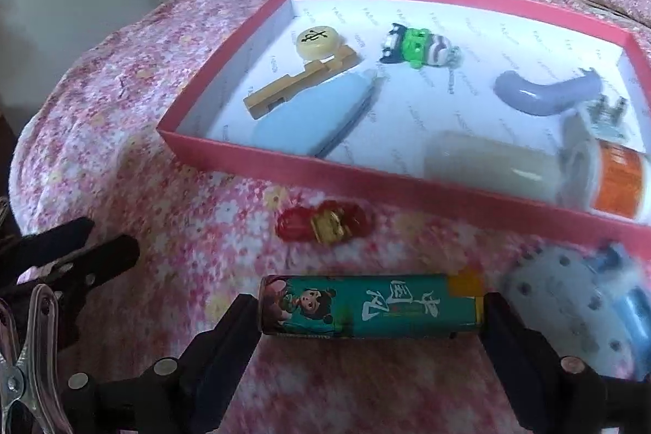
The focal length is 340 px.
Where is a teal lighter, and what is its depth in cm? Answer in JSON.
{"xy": [371, 306], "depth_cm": 10.7}
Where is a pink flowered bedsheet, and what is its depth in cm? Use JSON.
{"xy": [371, 415], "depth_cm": 11.2}
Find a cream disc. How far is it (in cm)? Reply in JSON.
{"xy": [316, 41], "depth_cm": 20.6}
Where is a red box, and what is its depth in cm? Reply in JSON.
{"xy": [426, 191], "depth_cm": 13.0}
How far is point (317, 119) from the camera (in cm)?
16.8
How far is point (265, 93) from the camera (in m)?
0.185
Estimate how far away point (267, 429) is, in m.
0.110
